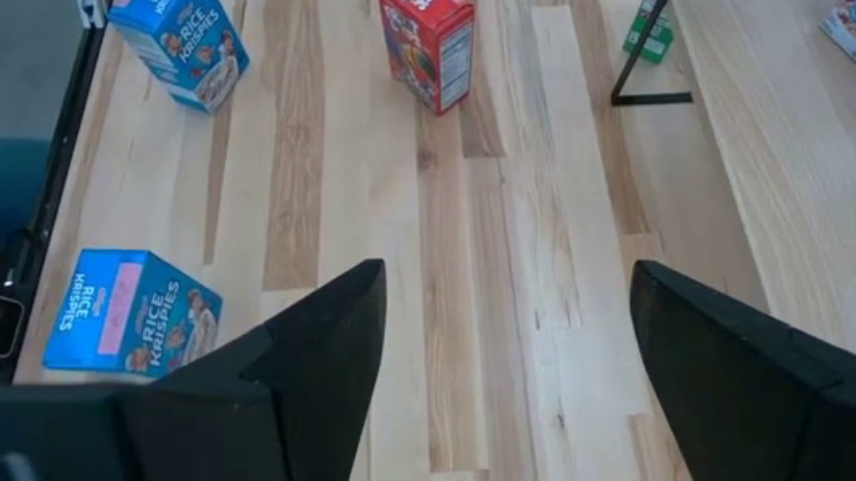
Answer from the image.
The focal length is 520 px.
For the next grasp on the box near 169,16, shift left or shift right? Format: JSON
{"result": "left"}
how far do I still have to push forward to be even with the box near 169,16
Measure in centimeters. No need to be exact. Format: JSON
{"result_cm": 34}
